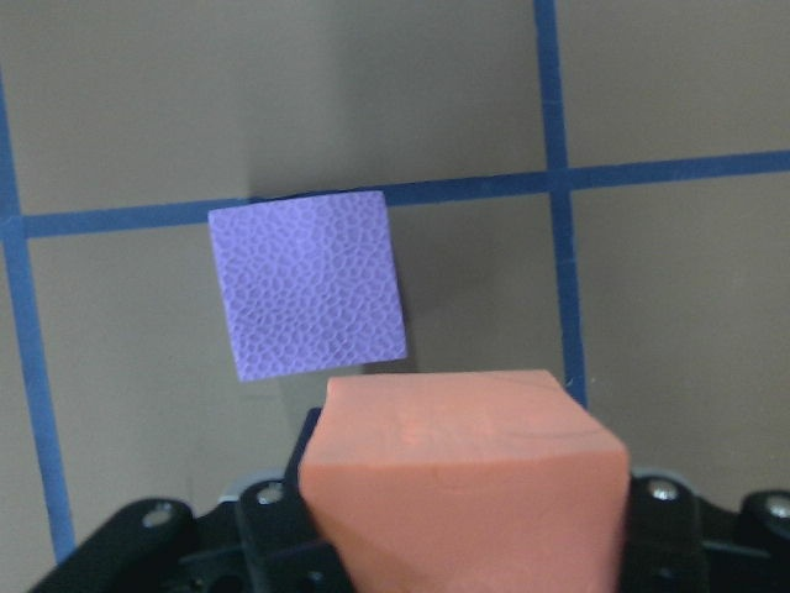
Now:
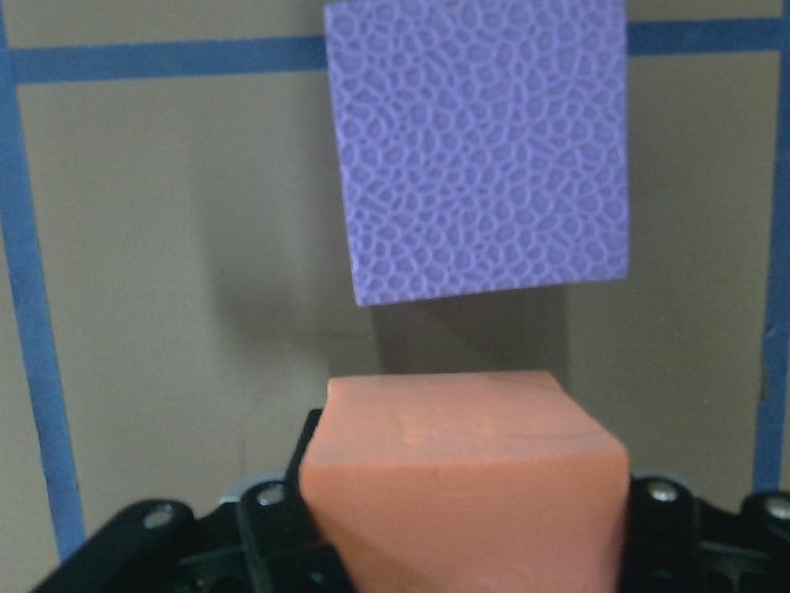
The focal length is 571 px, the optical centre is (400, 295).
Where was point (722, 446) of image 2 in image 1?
hidden
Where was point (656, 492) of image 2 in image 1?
on the gripper
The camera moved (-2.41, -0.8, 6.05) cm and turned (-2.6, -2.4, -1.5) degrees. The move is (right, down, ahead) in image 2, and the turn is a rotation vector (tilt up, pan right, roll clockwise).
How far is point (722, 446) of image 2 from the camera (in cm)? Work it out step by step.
Same point in image 1: hidden, so can't triangulate
Depth ≈ 18.3 cm
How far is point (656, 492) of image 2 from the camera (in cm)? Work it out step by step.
Same point in image 1: it moves with the camera, so can't triangulate
Depth ≈ 10.8 cm
